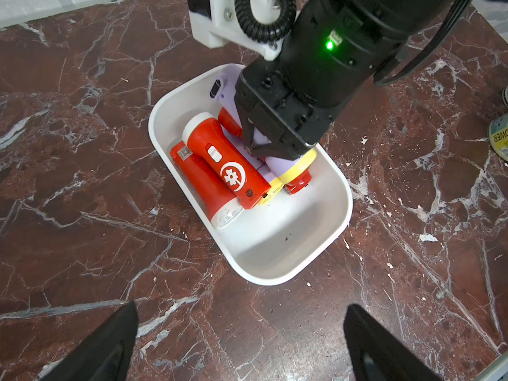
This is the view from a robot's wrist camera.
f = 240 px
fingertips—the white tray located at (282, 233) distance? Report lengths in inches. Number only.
9.0
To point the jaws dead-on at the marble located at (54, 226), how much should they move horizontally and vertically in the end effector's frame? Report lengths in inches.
left by 9.1, down by 3.5
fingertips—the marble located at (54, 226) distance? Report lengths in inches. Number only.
12.0
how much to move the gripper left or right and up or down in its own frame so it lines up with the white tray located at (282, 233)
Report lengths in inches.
right by 2.2, down by 4.4
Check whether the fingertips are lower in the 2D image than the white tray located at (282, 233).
yes
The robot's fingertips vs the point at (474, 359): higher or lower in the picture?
higher
